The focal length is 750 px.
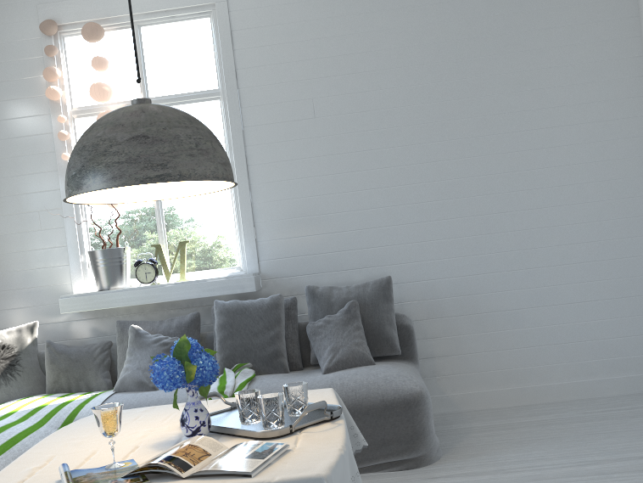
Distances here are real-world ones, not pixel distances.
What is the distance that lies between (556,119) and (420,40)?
118 cm

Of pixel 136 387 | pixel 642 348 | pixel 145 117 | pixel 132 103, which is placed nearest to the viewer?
pixel 145 117

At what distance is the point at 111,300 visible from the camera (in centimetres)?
558

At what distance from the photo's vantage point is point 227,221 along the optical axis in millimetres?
5901

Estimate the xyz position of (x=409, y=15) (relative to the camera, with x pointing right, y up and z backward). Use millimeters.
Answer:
(664, 1705, -5768)

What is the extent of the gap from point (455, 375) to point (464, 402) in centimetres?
21

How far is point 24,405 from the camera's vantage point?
4.86m

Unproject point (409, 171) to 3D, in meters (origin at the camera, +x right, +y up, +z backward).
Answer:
(0.67, 0.53, -5.75)

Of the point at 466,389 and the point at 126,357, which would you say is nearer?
the point at 126,357

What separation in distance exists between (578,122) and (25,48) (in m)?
4.28

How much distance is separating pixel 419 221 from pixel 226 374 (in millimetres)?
1909

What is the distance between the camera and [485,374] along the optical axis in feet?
18.7

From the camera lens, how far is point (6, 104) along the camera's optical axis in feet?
19.5

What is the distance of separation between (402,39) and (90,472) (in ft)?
14.3

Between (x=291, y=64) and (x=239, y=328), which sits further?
(x=291, y=64)

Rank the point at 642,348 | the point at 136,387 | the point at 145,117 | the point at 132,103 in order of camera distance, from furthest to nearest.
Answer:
the point at 642,348
the point at 136,387
the point at 132,103
the point at 145,117

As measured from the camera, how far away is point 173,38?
19.5ft

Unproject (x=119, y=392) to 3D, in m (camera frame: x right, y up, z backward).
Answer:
(-1.36, -1.01, -5.01)

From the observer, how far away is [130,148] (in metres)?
2.39

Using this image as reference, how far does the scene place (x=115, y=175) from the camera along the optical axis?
7.79 feet

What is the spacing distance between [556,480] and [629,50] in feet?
11.1

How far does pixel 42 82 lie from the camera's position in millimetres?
5924
